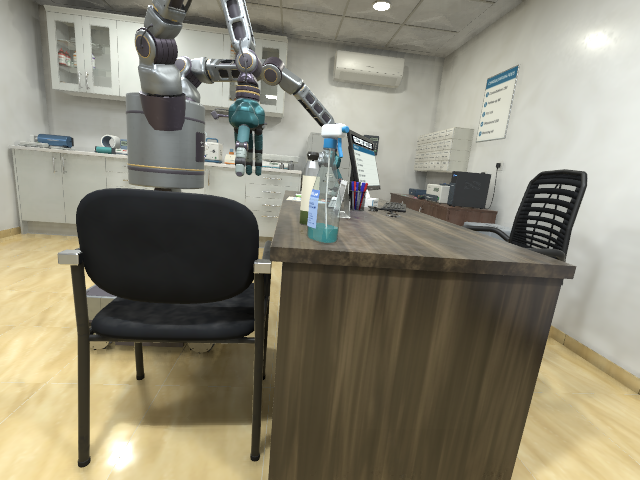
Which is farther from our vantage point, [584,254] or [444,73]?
[444,73]

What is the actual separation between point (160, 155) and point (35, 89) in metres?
3.385

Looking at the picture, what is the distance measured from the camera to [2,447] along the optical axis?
1.012 m

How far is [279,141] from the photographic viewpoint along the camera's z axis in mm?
3988

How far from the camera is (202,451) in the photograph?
1061 millimetres

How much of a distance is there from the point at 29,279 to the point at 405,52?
14.164 ft

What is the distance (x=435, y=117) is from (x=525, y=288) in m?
3.761

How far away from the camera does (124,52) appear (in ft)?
10.986

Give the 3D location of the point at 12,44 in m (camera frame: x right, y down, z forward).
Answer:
(-3.050, -1.939, 3.192)

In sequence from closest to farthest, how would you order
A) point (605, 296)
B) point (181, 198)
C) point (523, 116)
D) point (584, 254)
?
point (181, 198) < point (605, 296) < point (584, 254) < point (523, 116)

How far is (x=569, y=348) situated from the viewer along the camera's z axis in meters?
1.972

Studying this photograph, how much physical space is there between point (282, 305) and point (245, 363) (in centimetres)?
89.9

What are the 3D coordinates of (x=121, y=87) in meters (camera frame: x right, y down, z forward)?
(-2.107, -1.619, 3.416)

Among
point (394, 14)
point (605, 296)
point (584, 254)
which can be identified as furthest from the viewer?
point (394, 14)

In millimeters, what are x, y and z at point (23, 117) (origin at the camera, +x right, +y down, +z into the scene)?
(-3113, -1286, 3379)

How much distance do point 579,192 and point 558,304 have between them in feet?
3.365

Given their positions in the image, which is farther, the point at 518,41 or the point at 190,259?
the point at 518,41

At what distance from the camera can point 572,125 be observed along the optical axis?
2067mm

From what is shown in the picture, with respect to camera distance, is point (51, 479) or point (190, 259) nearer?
point (190, 259)

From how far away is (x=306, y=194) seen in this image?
1.067 meters

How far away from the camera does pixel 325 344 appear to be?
0.838 meters

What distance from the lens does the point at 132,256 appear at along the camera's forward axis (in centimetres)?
84.3

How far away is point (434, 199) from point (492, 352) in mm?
2292
